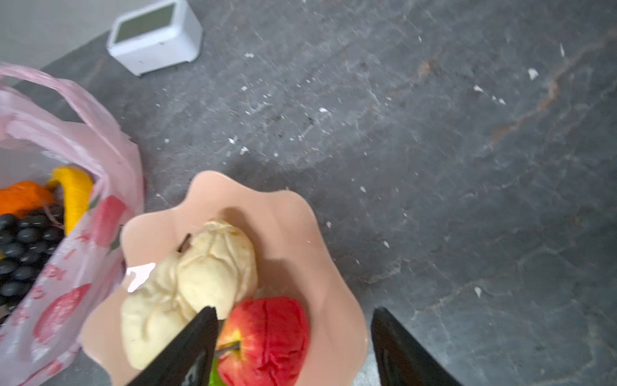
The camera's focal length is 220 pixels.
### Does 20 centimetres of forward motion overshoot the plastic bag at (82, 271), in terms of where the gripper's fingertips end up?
Yes

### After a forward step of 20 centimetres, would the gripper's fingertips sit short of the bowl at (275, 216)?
No

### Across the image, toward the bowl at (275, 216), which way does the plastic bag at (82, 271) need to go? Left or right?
Right

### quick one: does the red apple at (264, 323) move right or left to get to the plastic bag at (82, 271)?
Left

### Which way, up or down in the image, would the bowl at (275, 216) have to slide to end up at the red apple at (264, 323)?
Down

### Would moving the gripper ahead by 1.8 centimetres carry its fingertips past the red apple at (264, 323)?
No

